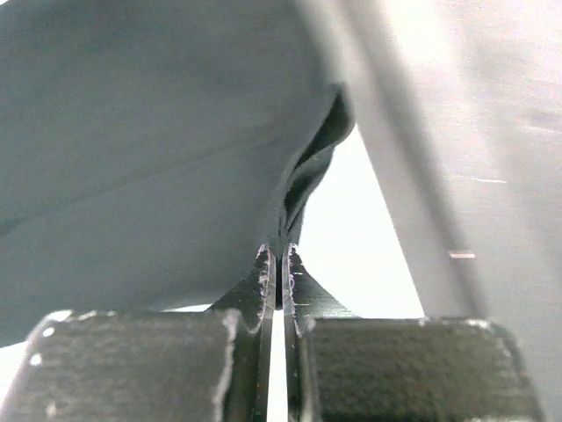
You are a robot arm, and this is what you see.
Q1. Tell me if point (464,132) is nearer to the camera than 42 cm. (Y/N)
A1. Y.

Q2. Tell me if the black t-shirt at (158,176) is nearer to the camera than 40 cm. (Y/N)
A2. Y.

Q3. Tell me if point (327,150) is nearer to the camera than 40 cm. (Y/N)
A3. Y.

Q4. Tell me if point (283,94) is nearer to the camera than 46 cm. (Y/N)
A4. Y.

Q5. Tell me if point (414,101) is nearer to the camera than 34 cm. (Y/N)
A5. Y.

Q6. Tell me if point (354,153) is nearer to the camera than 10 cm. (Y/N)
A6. N.

